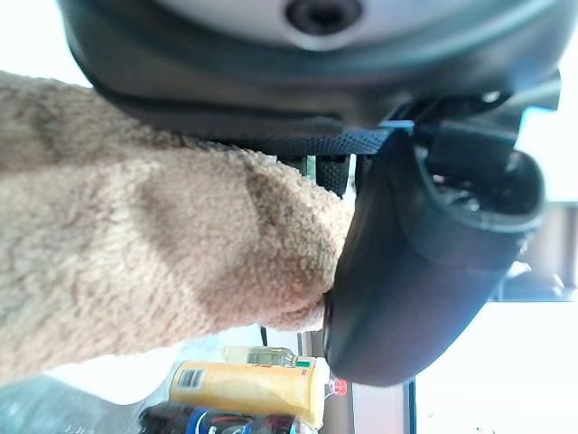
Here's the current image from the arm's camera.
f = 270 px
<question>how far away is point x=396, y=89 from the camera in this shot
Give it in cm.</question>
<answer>4.9 cm</answer>
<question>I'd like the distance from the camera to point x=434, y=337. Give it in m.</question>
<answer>0.064 m</answer>
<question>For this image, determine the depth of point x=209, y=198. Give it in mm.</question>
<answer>71 mm</answer>
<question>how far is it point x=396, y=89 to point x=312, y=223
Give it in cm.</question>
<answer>4.3 cm</answer>
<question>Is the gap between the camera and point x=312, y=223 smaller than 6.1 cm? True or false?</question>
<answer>false</answer>
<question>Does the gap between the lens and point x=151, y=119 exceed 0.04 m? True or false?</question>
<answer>true</answer>
